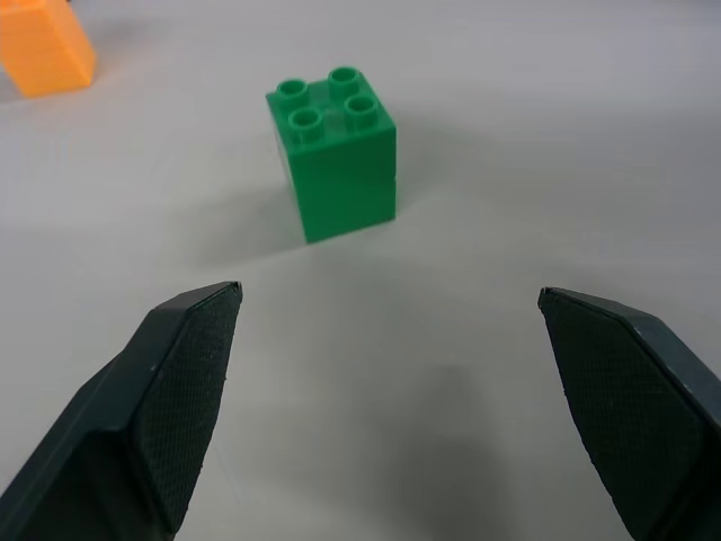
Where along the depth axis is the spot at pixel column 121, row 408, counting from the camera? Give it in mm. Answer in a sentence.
The distance between the lens and the spot at pixel column 121, row 408 is 58 millimeters.
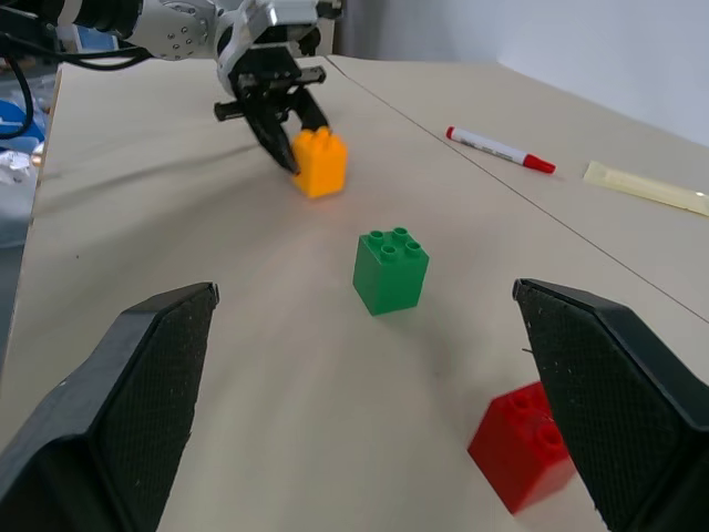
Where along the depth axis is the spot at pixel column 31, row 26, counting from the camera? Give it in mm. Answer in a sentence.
The distance between the lens and the spot at pixel column 31, row 26 is 294 millimeters.
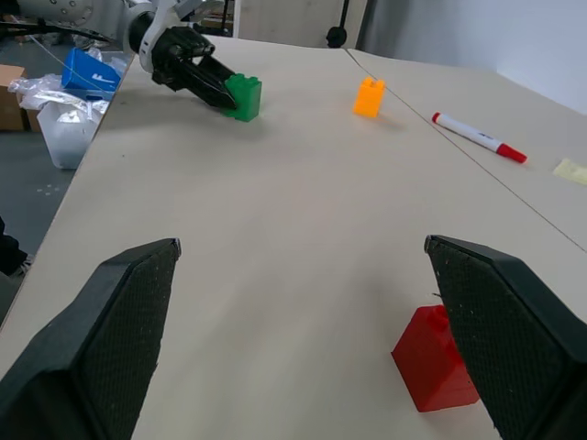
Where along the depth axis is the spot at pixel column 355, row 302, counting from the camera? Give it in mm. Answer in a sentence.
The distance between the lens and the spot at pixel column 355, row 302 is 215 millimeters.
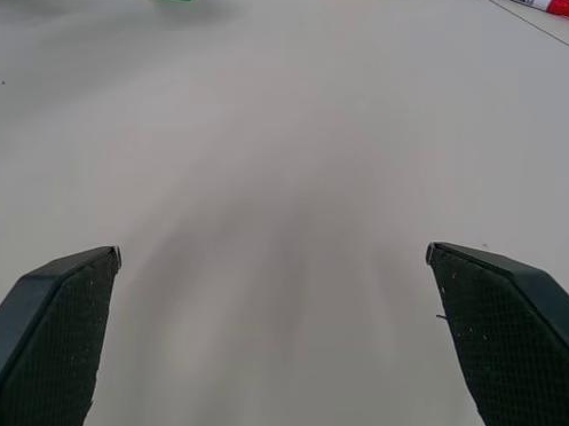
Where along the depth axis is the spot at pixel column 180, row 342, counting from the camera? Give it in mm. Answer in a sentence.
The distance between the lens and the spot at pixel column 180, row 342 is 133 millimeters.
